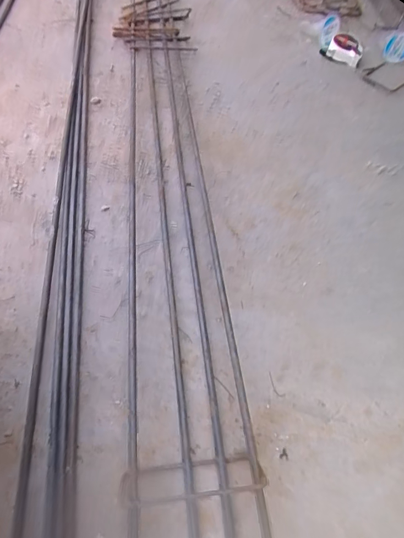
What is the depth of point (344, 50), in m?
0.809
